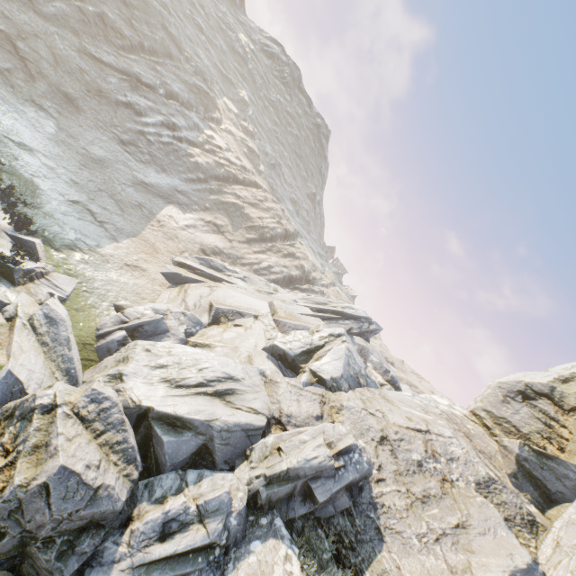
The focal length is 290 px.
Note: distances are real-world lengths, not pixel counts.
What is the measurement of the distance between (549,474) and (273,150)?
72356 millimetres

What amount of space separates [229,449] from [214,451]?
1.86 ft

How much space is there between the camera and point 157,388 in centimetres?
978

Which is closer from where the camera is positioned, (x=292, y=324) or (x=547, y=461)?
(x=547, y=461)

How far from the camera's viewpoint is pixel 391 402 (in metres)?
14.6

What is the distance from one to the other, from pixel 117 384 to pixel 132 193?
61.2ft

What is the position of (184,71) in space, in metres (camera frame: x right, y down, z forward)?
(-14.48, -30.41, 40.47)

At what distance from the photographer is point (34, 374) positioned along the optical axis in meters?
8.69

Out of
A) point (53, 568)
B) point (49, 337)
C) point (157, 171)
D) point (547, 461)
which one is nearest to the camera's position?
point (53, 568)

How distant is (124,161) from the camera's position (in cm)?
2434

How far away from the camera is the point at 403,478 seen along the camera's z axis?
413 inches

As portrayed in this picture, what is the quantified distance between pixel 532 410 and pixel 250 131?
5921cm

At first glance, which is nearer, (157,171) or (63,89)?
(63,89)

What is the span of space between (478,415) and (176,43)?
55.3m

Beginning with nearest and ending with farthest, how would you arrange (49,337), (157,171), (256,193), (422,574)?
(422,574), (49,337), (157,171), (256,193)

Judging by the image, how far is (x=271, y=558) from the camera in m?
7.36

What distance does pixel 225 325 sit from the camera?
680 inches

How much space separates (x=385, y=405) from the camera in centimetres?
1407

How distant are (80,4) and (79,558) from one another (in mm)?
40332

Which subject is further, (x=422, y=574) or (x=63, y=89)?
(x=63, y=89)

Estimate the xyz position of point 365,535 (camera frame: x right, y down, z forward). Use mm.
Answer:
(2350, 7459, 8695)

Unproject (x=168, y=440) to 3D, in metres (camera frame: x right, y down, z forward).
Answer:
(-3.51, 4.49, 8.48)

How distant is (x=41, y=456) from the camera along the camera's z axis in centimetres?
611
